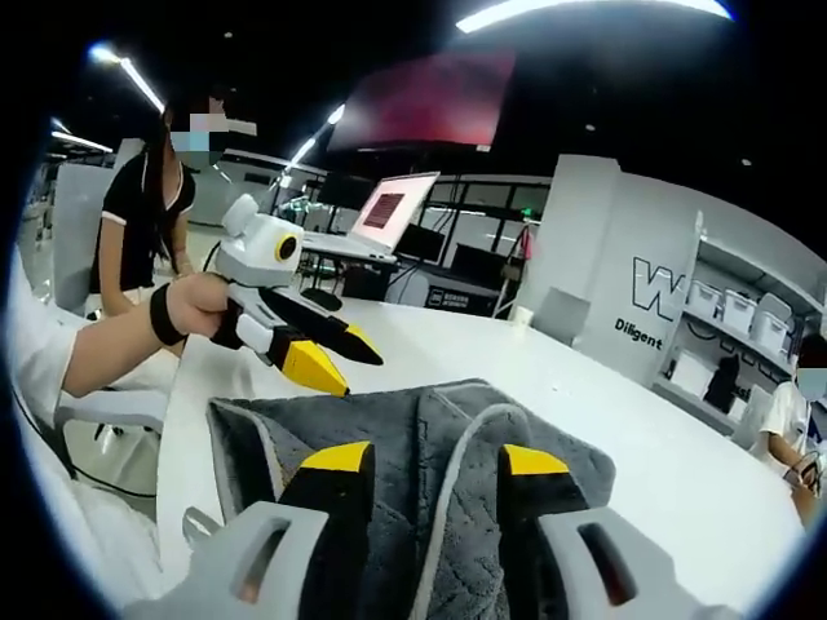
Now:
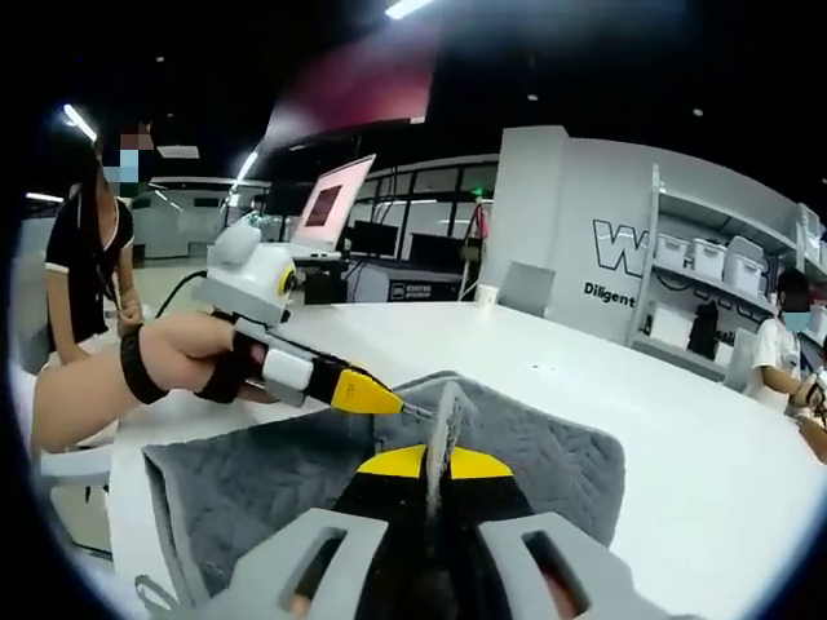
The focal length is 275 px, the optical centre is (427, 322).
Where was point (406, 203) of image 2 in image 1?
[455, 212]
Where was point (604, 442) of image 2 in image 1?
[599, 459]
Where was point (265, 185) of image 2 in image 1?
[319, 172]
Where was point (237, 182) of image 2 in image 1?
[290, 165]
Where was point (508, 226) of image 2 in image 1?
[551, 251]
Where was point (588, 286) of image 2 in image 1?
[619, 322]
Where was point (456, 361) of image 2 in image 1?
[487, 372]
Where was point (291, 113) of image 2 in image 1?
[362, 116]
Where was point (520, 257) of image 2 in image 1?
[559, 284]
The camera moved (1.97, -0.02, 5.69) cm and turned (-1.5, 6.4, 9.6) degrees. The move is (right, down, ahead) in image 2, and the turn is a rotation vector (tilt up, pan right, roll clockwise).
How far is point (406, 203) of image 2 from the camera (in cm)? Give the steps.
Match in image 1: (455, 212)
Lens distortion: too large to triangulate
Depth ≈ 434.8 cm
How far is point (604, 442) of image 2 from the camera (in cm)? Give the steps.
Match in image 1: (599, 459)
Lens distortion: too large to triangulate
Depth ≈ 20.4 cm
